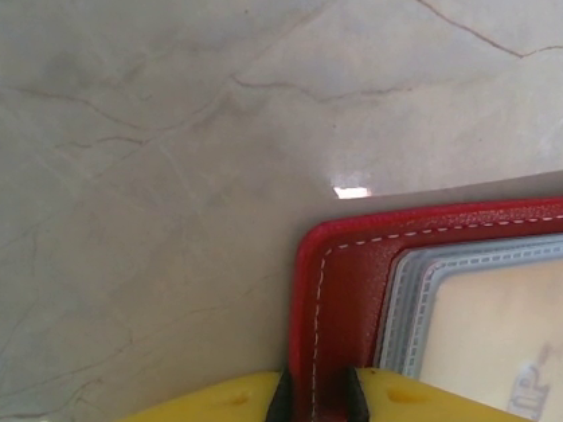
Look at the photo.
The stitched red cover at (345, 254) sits 3.0 centimeters from the gripper's fingertips.
